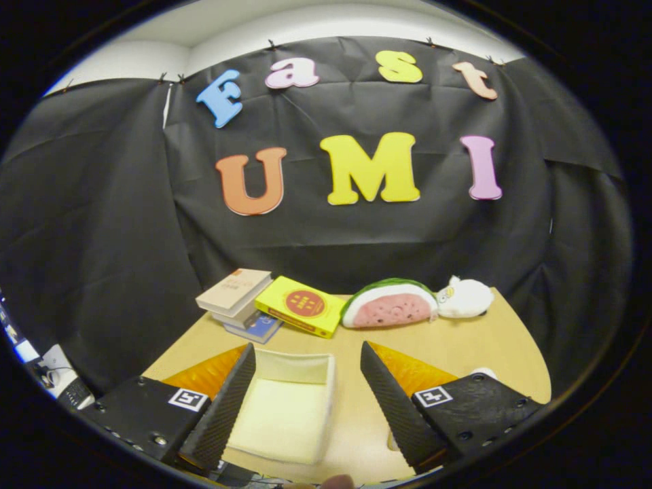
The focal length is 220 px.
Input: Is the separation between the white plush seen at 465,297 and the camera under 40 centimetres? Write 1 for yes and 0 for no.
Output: 0
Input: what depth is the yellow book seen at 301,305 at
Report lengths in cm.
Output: 63.7 centimetres
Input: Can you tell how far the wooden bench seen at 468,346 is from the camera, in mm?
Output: 447 millimetres
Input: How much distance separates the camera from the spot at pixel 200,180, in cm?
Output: 89.2 centimetres
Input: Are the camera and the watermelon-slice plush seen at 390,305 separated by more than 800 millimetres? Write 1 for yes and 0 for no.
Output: 0
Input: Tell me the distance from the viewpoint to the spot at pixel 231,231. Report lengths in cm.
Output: 94.4 centimetres
